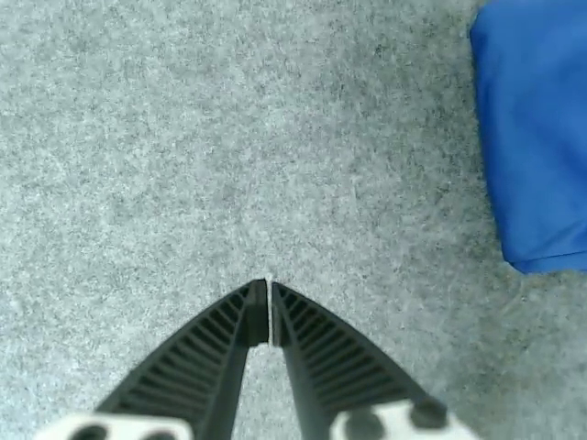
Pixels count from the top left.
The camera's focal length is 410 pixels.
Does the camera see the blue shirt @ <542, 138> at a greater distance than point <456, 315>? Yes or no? no
